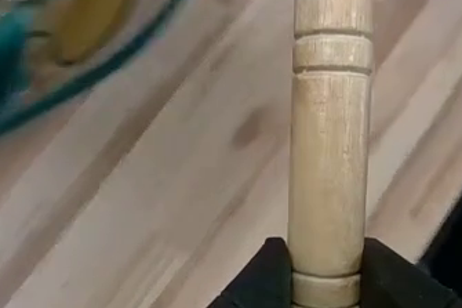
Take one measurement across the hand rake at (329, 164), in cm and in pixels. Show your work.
Real size ≈ 1.6 cm
Edges: (290, 163), (366, 165)
Size in the image = √((366 - 290)² + (165 - 163)²) = 76 px
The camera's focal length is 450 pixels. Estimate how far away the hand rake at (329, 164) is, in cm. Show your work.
Depth = focal length · real size / size in the image = 450 · 1.6 / 76 = 9.5 cm
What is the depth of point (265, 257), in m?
0.092
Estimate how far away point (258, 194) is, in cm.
37.5
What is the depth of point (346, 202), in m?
0.093
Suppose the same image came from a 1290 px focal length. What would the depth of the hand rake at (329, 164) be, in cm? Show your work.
Depth = focal length · real size / size in the image = 1290 · 1.6 / 76 = 27.2 cm
